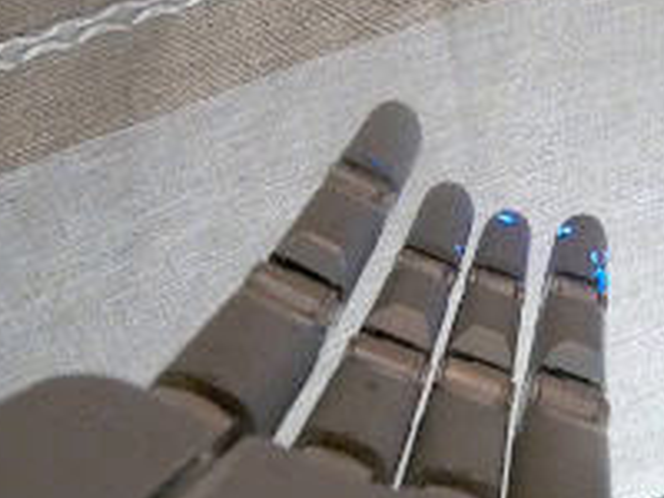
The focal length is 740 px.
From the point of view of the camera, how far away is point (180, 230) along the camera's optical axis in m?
0.495

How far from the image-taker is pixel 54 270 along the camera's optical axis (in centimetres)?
49.0

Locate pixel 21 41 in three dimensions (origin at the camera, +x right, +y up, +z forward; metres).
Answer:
(-0.150, 0.096, 0.442)

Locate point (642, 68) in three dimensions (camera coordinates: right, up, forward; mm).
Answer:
(224, 121, 509)

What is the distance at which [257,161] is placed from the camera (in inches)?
19.11

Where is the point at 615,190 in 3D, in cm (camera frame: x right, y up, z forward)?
(21.9, 4.2, 54.4)

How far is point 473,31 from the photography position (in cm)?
47.8

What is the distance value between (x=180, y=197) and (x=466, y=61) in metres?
0.193

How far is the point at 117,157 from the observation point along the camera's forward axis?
1.545ft

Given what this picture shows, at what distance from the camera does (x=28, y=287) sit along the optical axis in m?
0.492

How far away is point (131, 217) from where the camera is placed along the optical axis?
487 millimetres

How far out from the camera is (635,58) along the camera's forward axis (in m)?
0.505

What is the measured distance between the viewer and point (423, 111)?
1.617 ft

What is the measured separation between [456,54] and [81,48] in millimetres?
210

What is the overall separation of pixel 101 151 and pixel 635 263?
390 millimetres
